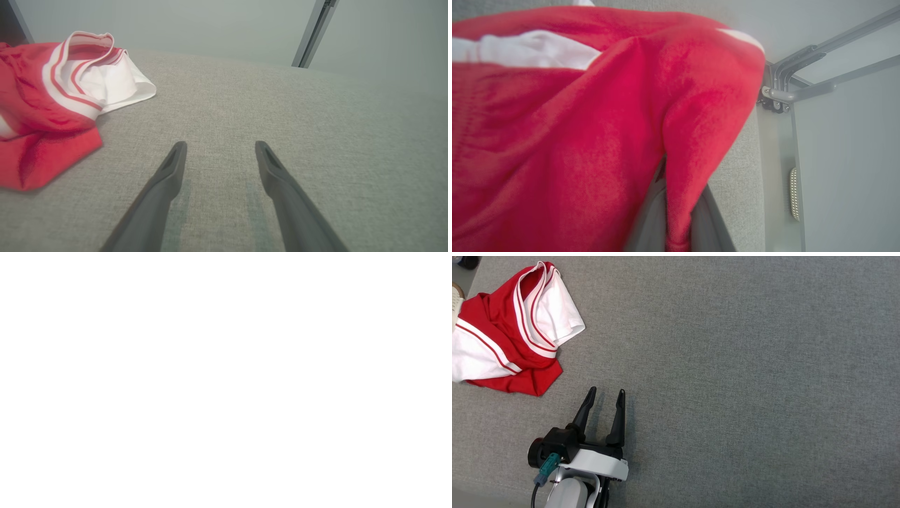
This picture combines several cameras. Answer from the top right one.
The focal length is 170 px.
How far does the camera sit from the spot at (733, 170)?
7.2 in
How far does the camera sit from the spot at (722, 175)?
6.9 in
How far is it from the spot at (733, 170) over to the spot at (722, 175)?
0.6 in
